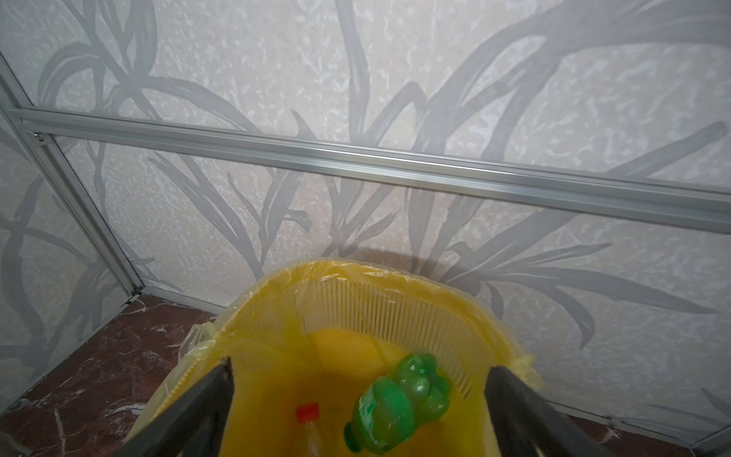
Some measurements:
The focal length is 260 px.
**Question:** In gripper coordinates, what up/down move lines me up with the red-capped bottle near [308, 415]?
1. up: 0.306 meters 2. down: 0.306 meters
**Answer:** 2. down: 0.306 meters

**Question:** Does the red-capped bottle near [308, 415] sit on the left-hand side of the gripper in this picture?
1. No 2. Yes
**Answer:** 2. Yes

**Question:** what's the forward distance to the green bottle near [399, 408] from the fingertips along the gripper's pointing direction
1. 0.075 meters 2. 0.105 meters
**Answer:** 2. 0.105 meters

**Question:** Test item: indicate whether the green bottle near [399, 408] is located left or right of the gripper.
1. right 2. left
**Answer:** 1. right

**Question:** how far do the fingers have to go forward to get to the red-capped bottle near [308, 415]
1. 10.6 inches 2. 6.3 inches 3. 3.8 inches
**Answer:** 2. 6.3 inches

